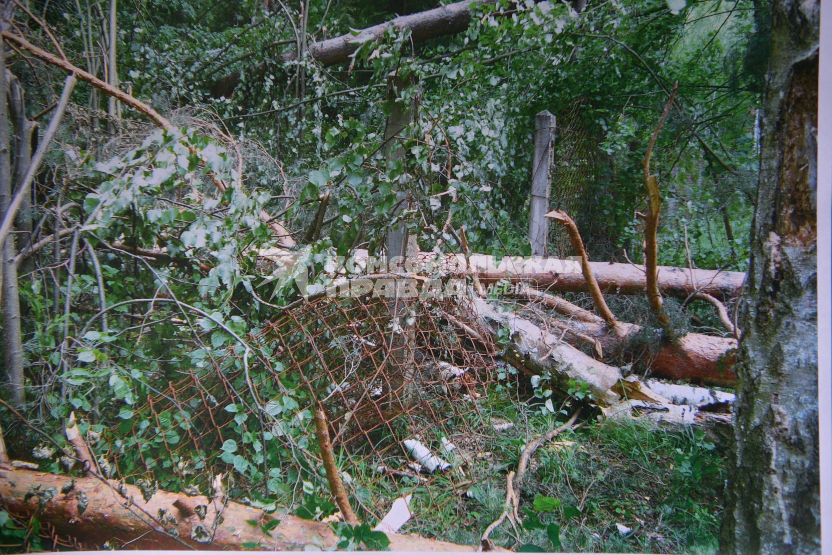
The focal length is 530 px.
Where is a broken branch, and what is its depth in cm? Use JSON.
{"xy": [332, 468], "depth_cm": 201.4}
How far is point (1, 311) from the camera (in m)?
2.38
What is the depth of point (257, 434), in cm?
226.4
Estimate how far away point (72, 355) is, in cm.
234.4
